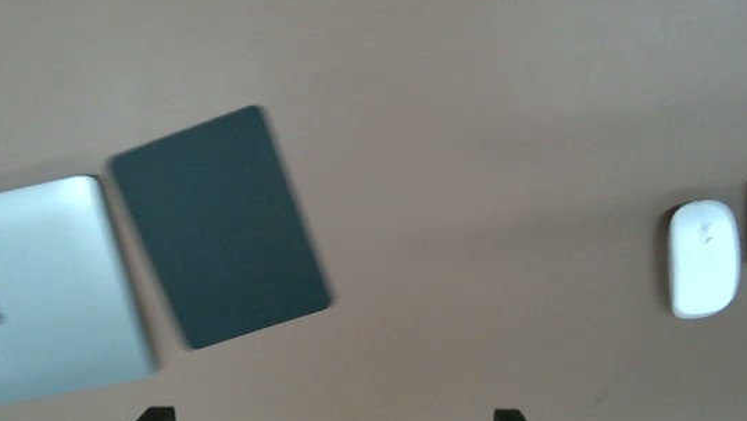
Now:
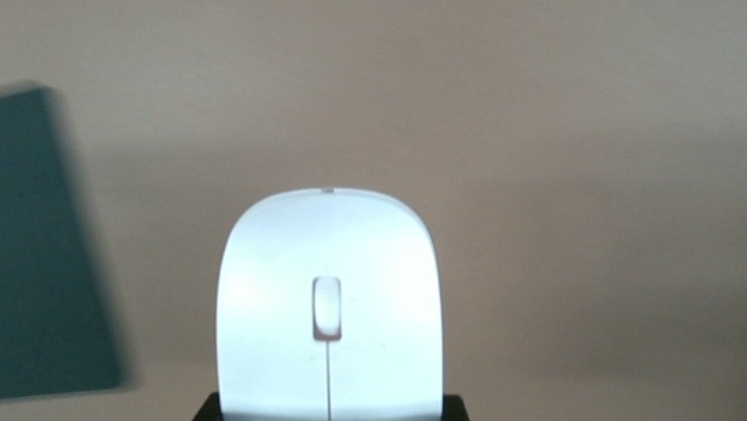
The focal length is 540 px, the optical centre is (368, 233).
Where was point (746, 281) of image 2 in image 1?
[705, 156]
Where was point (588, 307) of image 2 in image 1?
[619, 189]
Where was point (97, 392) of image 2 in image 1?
[304, 311]
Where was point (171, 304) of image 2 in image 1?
[354, 238]
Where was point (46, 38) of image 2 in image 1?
[253, 72]
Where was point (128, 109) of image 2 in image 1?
[315, 111]
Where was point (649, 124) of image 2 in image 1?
[638, 74]
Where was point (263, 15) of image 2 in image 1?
[401, 40]
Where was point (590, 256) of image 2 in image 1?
[616, 157]
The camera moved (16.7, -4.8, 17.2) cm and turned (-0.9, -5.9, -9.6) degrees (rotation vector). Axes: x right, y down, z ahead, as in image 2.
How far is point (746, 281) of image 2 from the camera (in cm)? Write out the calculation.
Match in image 1: (705, 156)
Lens distortion: small
Without the rotation = (705, 156) rotated by (0.9, 5.9, 9.6) degrees = (798, 208)
Disparity in y = 208 − 281 = -73 px
Pixels from centre = 208 − 233 = -25 px
Depth = (focal length × move down − pixels from centre × move ahead) ÷ disparity = (540 × (-4.8) − (-25) × 17.2) ÷ (-73) = (-2592 − (-430)) ÷ (-73) = -2162 ÷ (-73) = 29.6 cm
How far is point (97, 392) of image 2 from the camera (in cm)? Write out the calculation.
Match in image 1: (304, 311)
Lens distortion: small
Without the rotation = (304, 311) rotated by (0.9, 5.9, 9.6) degrees = (348, 295)
Disparity in x = 348 − 97 = 251 px
Pixels from centre = 348 − 368 = -20 px
Depth = (focal length × move right − pixels from centre × move ahead) ÷ disparity = (540 × 16.7 − (-20) × 17.2) ÷ 251 = (9018 − (-344)) ÷ 251 = 9362 ÷ 251 = 37.3 cm
